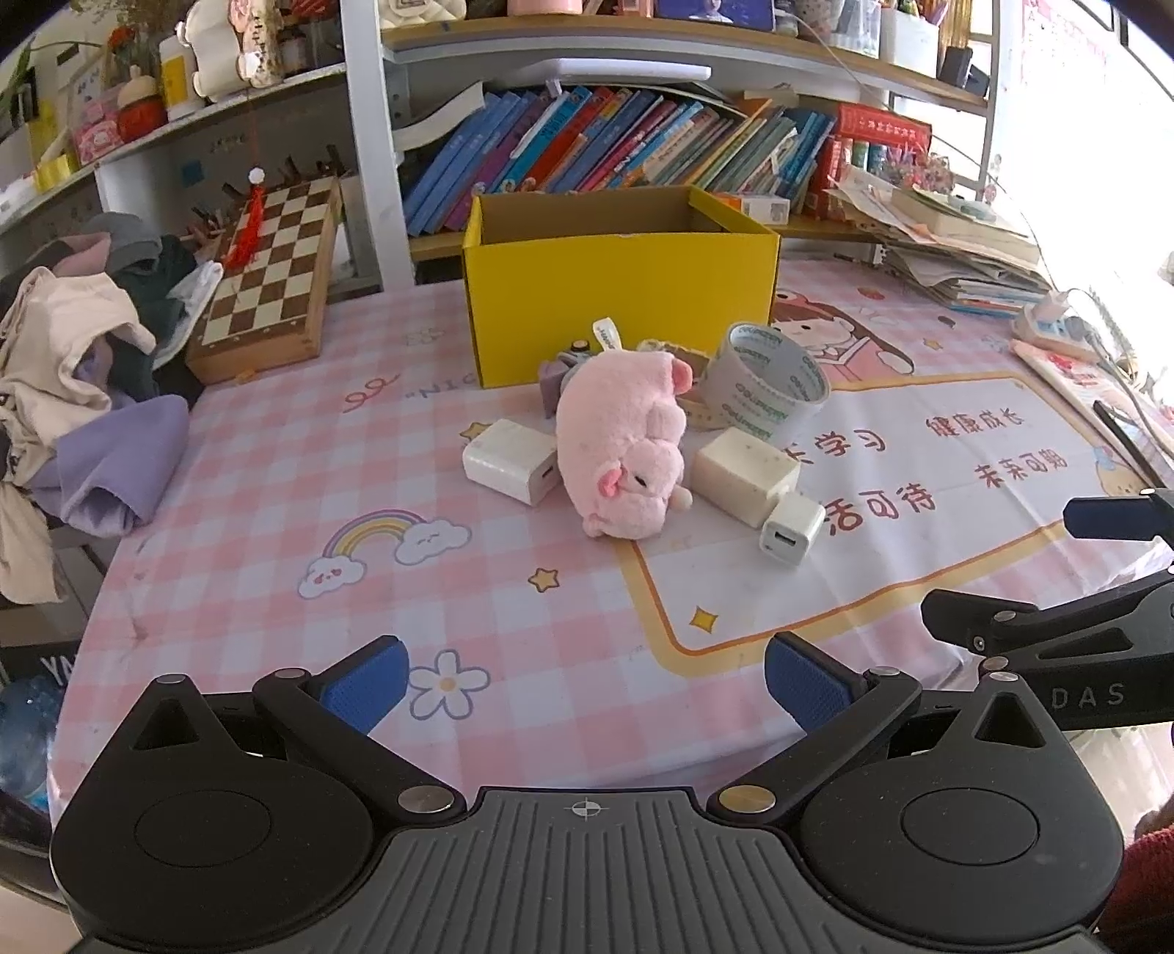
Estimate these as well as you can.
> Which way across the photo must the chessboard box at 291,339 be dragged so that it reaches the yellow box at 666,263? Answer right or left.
Right
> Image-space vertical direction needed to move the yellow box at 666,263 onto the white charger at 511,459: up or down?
Down
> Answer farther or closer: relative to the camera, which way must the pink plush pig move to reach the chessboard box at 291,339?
Farther
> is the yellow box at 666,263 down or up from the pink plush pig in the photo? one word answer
Up
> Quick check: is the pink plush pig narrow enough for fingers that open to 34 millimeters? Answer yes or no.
No
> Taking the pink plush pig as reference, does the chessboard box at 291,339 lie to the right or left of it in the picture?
Left
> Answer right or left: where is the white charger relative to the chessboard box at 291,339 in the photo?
Right
